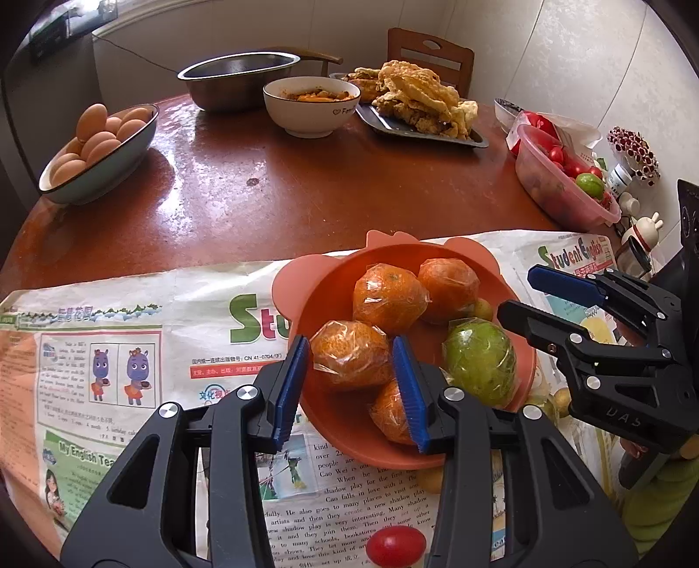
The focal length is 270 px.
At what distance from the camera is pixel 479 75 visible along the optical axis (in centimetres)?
81.9

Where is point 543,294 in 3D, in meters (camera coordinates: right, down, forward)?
(0.183, 0.014, 0.207)

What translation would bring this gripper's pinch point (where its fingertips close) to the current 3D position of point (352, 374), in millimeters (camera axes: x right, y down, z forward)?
(2, 7, -15)

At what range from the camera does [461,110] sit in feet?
1.091

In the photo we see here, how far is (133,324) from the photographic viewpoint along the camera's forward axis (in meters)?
0.136

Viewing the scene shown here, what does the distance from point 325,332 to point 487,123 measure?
1.907 ft

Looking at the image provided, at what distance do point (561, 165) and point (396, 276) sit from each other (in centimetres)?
38.1

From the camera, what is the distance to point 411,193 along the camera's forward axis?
0.254 m

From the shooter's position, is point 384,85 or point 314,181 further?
point 384,85

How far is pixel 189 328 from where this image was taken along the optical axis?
0.473 ft

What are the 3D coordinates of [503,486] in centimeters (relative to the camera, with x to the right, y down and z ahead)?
(10.1, 13.6, 11.5)

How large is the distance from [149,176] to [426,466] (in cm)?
34.9

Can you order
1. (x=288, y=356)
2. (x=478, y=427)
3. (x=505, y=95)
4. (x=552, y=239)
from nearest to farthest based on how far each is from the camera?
(x=478, y=427) < (x=288, y=356) < (x=552, y=239) < (x=505, y=95)

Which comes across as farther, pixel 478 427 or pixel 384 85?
pixel 384 85

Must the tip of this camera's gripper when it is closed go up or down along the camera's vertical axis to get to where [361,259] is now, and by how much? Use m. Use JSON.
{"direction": "up", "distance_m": 0.047}

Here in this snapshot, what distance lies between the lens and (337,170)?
25.7 centimetres

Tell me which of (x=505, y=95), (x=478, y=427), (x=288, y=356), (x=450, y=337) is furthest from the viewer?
(x=505, y=95)

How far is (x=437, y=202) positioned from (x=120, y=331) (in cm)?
29.7

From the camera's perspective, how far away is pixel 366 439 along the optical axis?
115 mm

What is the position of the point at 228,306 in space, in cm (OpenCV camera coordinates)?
(-7.5, 1.7, 15.6)

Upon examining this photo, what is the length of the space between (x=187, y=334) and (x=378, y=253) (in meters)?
0.131

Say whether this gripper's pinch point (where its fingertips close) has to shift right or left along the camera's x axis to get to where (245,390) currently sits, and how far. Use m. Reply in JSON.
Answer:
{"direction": "left", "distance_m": 0.033}

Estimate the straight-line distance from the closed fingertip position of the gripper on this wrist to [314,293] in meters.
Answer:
0.036

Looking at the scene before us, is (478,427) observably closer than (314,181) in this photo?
Yes

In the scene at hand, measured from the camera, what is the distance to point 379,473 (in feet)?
0.392

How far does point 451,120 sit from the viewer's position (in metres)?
0.323

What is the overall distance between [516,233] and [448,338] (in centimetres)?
17.6
